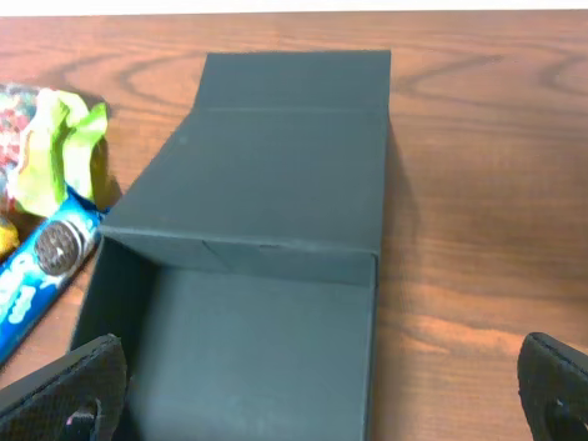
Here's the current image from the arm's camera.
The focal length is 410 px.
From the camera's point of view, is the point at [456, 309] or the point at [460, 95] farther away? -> The point at [460, 95].
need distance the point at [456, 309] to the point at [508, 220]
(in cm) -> 8.8 centimeters.
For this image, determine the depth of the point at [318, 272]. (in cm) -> 30.8 centimeters.
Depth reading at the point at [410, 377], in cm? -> 29.5 centimeters.
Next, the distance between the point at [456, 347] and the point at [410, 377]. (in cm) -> 4.1 centimeters.
